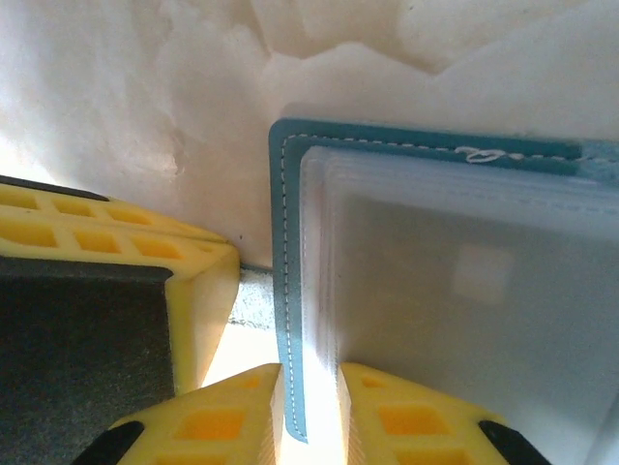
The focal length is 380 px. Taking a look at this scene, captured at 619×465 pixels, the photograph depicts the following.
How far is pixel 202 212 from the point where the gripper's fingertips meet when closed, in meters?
0.055

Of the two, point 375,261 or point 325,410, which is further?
point 325,410

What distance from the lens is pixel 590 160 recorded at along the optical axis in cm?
6.1

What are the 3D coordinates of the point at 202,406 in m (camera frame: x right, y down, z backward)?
(-0.020, 0.031, -0.070)

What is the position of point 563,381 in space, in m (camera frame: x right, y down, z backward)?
(0.050, 0.029, -0.075)

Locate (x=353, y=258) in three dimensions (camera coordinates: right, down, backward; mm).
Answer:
(10, 5, -85)

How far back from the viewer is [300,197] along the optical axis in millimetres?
87

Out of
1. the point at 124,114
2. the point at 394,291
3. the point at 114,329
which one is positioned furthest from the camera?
the point at 124,114

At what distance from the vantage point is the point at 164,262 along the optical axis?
2.94 inches

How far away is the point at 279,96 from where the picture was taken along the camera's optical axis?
0.271ft

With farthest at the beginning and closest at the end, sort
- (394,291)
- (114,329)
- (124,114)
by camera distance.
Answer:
(124,114)
(394,291)
(114,329)

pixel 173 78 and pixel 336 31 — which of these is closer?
pixel 336 31

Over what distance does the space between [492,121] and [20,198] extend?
95 millimetres

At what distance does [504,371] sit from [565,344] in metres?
0.013

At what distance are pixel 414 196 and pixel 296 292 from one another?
0.041m

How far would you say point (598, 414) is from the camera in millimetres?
74

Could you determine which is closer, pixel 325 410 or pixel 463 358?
pixel 463 358

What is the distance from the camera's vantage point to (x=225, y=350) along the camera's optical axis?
0.432ft

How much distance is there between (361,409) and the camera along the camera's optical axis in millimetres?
68

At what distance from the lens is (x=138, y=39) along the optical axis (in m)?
0.093

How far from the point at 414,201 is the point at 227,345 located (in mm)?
86

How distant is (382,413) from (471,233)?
37mm

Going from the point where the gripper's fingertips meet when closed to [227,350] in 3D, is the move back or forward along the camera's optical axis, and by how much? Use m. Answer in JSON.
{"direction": "forward", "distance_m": 0.038}

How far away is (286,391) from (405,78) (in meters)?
0.098

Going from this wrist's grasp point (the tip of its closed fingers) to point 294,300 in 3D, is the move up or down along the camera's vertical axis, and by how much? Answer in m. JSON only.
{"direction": "up", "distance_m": 0.018}

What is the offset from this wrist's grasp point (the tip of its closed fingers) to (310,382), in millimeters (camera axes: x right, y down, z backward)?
(0, 7, -18)

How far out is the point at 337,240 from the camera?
0.279 feet
